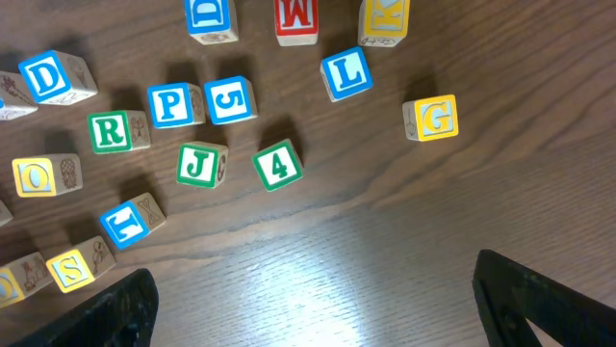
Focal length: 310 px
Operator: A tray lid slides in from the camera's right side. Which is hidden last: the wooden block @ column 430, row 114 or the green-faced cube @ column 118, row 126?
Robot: the green-faced cube
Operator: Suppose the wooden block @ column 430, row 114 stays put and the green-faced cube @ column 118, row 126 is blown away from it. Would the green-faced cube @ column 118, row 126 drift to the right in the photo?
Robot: no
